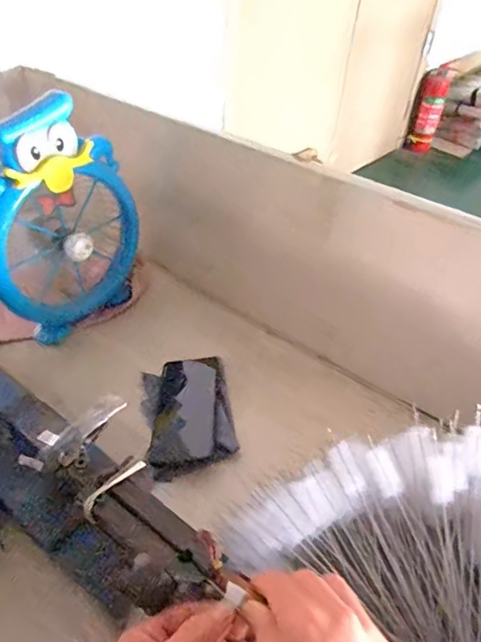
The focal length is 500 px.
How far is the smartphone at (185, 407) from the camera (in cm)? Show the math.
Edge pixels: (184, 360), (180, 465)
Real size across the view ≈ 13.1 cm
Size in the image = √((184 − 180)² + (465 − 360)²) = 105 px
Depth = focal length × real size ÷ size in the image = 500 × 13.1 ÷ 105 = 62.4 cm
